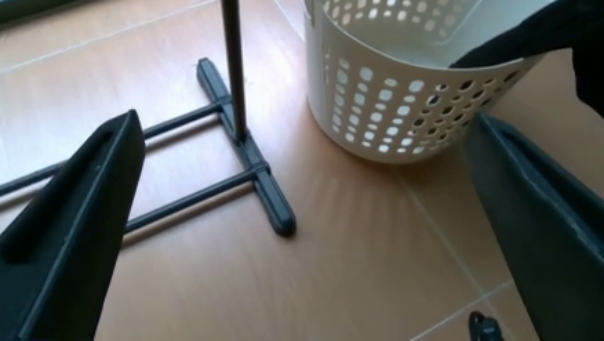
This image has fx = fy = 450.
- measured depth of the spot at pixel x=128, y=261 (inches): 27.3
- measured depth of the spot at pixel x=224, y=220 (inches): 29.1
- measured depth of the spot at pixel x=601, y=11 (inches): 19.3
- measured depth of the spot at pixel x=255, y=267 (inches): 28.0
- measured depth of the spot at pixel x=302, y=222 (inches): 29.6
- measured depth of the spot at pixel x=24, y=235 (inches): 5.3
